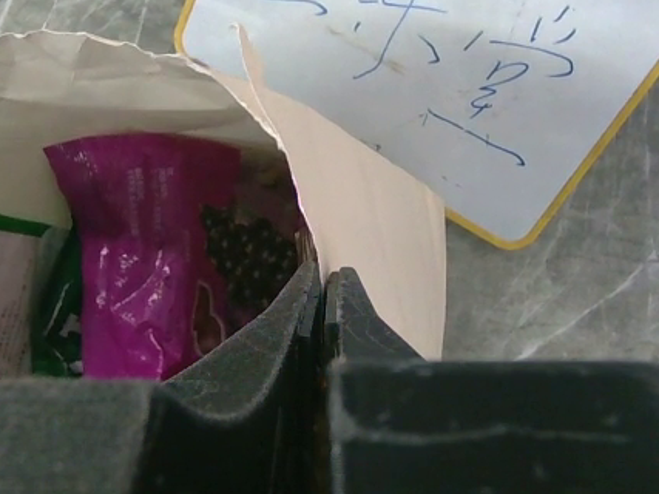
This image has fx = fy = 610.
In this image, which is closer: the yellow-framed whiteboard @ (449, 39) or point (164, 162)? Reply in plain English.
That's point (164, 162).

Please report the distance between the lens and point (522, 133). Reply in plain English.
Around 40 cm.

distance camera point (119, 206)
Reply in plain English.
Roughly 30 cm from the viewpoint.

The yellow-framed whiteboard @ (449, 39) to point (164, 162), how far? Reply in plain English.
I get 21 cm.

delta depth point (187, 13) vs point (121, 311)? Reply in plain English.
13 cm more distance.

